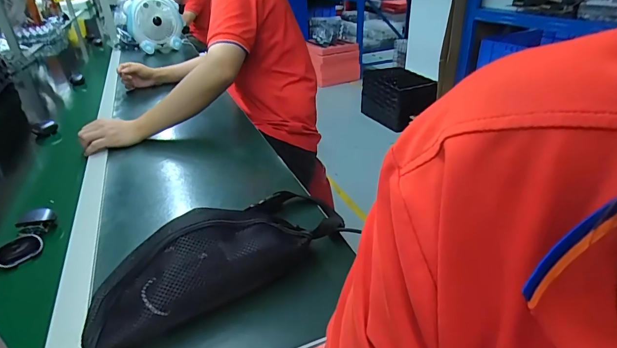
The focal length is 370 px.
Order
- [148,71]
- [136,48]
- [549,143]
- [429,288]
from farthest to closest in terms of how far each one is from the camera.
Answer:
[136,48] > [148,71] > [429,288] > [549,143]

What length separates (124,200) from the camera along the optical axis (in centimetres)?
63.2

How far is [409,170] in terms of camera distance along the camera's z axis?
7.12 inches

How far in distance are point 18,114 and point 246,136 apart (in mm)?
939

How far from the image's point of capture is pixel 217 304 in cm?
42.1

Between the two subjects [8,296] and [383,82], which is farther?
[383,82]

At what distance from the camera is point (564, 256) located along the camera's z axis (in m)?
0.131

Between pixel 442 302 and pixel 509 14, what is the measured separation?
2.386m

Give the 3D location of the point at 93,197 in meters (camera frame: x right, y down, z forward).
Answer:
(-0.385, 0.043, 0.644)

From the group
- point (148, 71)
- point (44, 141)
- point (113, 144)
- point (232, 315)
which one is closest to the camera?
point (232, 315)

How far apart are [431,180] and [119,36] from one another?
5.384 feet

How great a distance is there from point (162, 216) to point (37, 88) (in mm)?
1414

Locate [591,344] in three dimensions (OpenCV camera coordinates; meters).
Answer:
(0.096, 0.058, 0.129)

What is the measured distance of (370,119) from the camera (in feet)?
8.818

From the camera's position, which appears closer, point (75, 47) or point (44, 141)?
point (44, 141)

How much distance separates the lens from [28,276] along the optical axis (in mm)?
517

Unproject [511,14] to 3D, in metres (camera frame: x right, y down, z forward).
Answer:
(1.134, -0.892, 2.072)

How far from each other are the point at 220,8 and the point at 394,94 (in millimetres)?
1911

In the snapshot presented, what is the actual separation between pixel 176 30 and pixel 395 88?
155.7 centimetres

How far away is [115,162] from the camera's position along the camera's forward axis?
753 millimetres

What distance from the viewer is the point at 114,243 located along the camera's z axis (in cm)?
54.4

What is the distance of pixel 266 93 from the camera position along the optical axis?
1.008 meters

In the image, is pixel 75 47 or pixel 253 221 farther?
pixel 75 47
